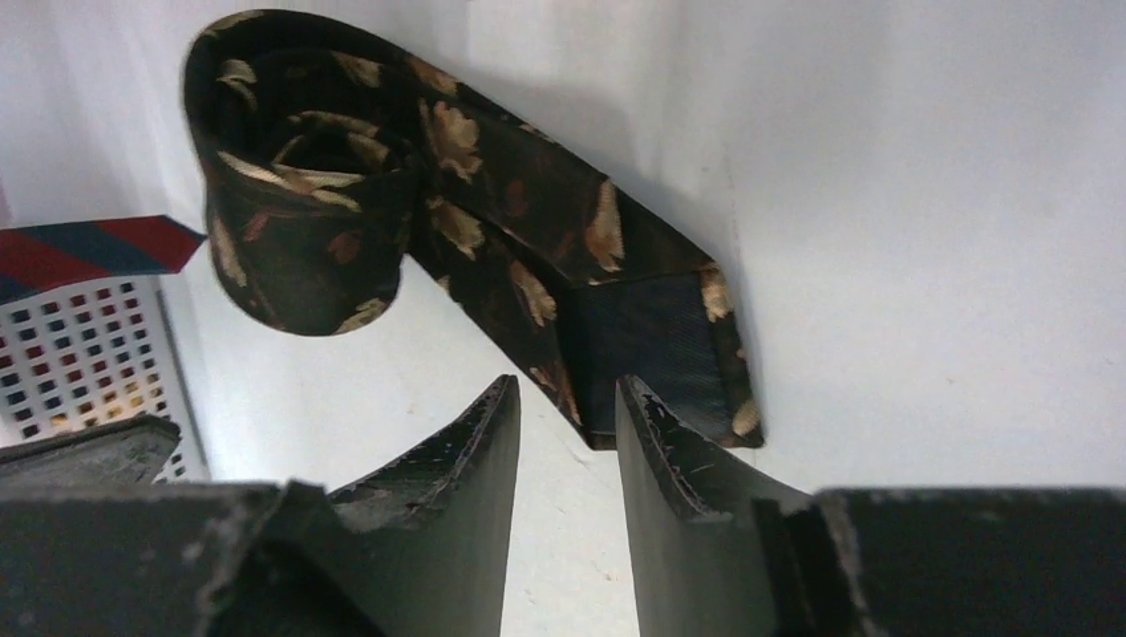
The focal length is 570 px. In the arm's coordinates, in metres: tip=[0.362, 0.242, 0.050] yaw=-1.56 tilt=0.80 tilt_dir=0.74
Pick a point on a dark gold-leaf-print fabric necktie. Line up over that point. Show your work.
Dark gold-leaf-print fabric necktie: pixel (568, 299)
Spot straight below the gripper: (631, 347)
Gap right in the image: about -0.023 m
Gap up in the image: about 0.012 m
Image right, in the arm's axes = (cos(yaw), sin(yaw)) = (cos(-1.56), sin(-1.56)) = (0.011, -1.000)
Image up, in the arm's axes = (-sin(yaw), cos(yaw)) = (1.000, 0.011)
Move = gap right * image right + gap up * image up = -0.023 * (0.011, -1.000) + 0.012 * (1.000, 0.011) = (0.012, 0.023) m
Target = tip + move = (0.362, 0.242) + (0.012, 0.023) = (0.374, 0.265) m
Distance to move = sqrt(0.012^2 + 0.023^2) = 0.026 m
Lined up already (within 0.02 m)? 0.026 >= 0.02, so no
